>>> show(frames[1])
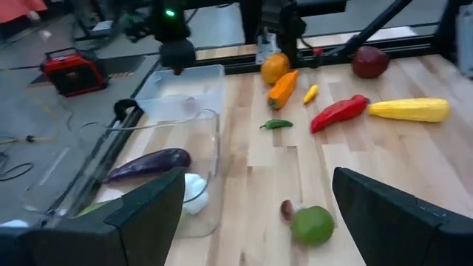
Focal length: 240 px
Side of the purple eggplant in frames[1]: left.
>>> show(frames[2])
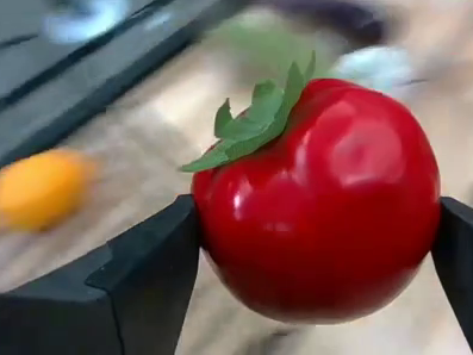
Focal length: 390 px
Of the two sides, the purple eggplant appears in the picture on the right.
